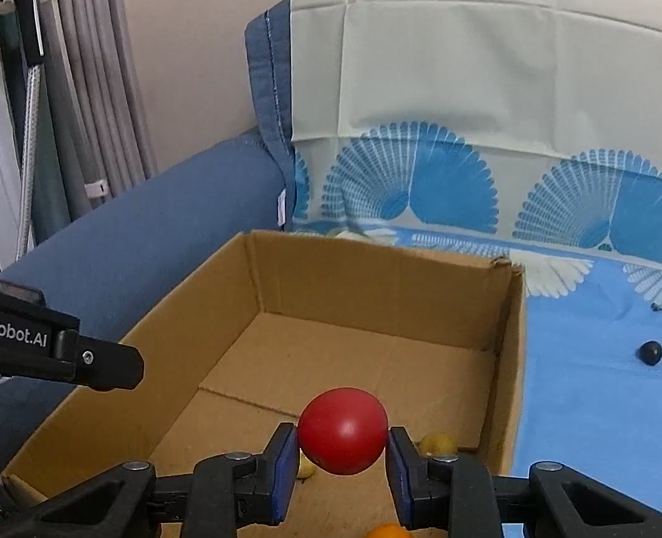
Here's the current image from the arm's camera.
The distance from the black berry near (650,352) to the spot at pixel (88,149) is 37.0 inches.
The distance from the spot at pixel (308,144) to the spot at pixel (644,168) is 19.4 inches.
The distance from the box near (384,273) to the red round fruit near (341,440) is 12.7 inches.
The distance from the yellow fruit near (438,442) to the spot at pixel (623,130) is 19.9 inches.
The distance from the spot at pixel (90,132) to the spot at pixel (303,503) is 34.7 inches.
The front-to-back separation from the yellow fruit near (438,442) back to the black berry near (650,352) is 3.6 inches.
